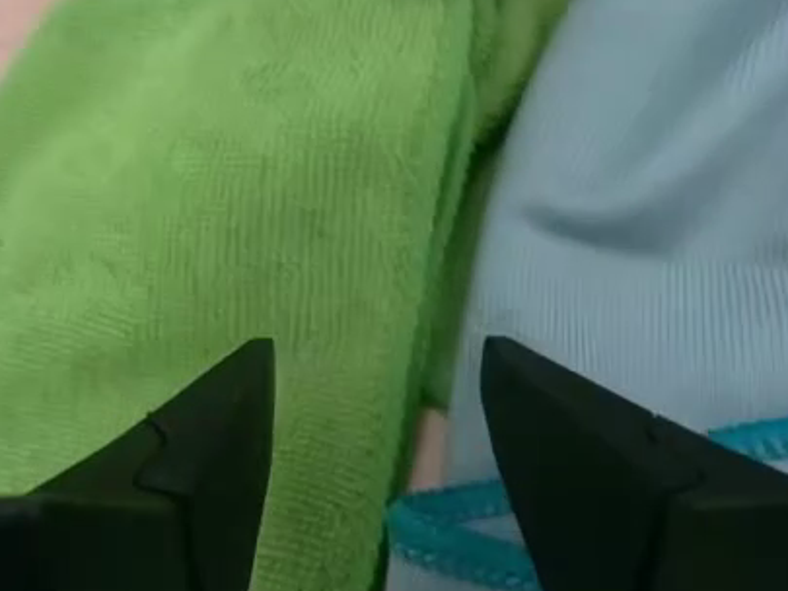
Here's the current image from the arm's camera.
Query: To reach the light blue towel at [711, 261], which way would the green cloth at [187, 203] need to slide across the image, right or left?
Result: right
Query: Would the gripper's fingertips be short of the green cloth at [187, 203] after a 2 centimeters push forward? Return a boolean.
Result: true
